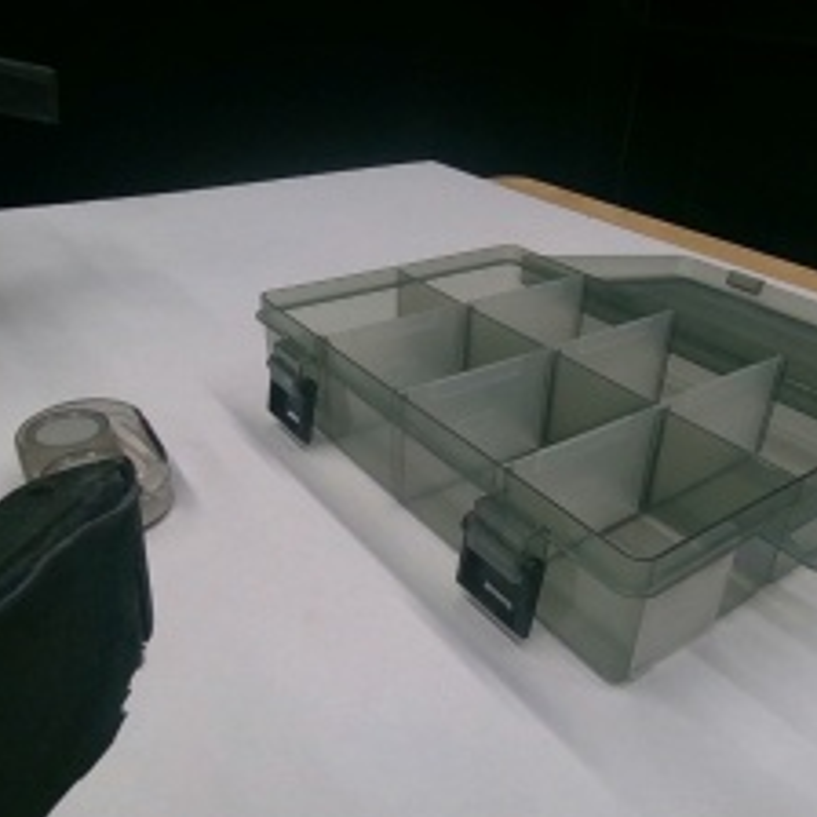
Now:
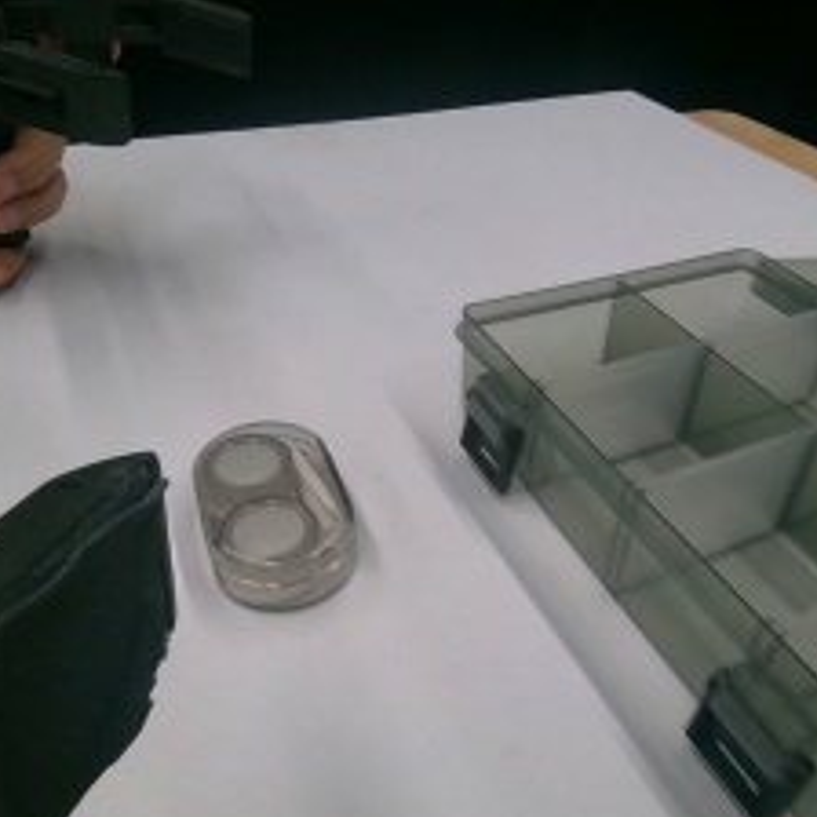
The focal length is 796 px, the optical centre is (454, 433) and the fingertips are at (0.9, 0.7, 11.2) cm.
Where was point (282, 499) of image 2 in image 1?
[100, 451]
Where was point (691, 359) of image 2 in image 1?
[457, 317]
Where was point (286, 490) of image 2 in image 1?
[103, 445]
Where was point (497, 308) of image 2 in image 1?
[294, 295]
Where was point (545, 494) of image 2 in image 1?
[346, 442]
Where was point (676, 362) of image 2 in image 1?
[445, 320]
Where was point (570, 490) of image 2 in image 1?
[369, 438]
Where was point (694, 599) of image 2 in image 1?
[444, 461]
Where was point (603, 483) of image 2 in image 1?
[378, 399]
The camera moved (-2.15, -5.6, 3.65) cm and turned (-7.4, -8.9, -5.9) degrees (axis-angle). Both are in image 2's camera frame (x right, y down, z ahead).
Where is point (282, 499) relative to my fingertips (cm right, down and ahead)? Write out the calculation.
Same point in image 1: (100, 451)
Lens distortion: small
Corrected for the turn = (100, 451) rotated by (7.4, 8.9, 5.9) degrees = (243, 321)
Disparity in y = 321 - 499 = -178 px
Pixels from centre = 321 - 433 = -112 px
Depth = (focal length · move down - pixels from centre · move ahead) / disparity = (796 · (-5.6) - (-112) · 3.65) / (-178) = (-4457.6 - (-408.8)) / (-178) = -4048.8 / (-178) = 22.7 cm
Right of the camera = (x - centre x) · depth / focal length = (282 - 454) · 22.7 / 796 = -4.9 cm
Down from the camera = (y - centre y) · depth / focal length = (499 - 433) · 22.7 / 796 = 1.9 cm
From the fingertips = (right, down, depth) - fingertips = (-4.9, 1.9, 22.7) - (0.9, 0.7, 11.2) = (-5.8, 1.2, 11.5) cm
Between the fingers? no
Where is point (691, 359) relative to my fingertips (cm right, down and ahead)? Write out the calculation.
Same point in image 1: (457, 317)
Lens distortion: small
Corrected for the turn = (457, 317) rotated by (7.4, 8.9, 5.9) degrees = (601, 214)
Disparity in y = 214 - 359 = -145 px
Pixels from centre = 214 - 433 = -219 px
Depth = (focal length · move down - pixels from centre · move ahead) / disparity = (796 · (-5.6) - (-219) · 3.65) / (-145) = (-4457.6 - (-799.35)) / (-145) = -3658.25 / (-145) = 25.2 cm
Right of the camera = (x - centre x) · depth / focal length = (691 - 454) · 25.2 / 796 = 7.5 cm
Down from the camera = (y - centre y) · depth / focal length = (359 - 433) · 25.2 / 796 = -2.3 cm
From the fingertips = (right, down, depth) - fingertips = (7.5, -2.3, 25.2) - (0.9, 0.7, 11.2) = (6.6, -3.0, 14.0) cm
Between the fingers? no
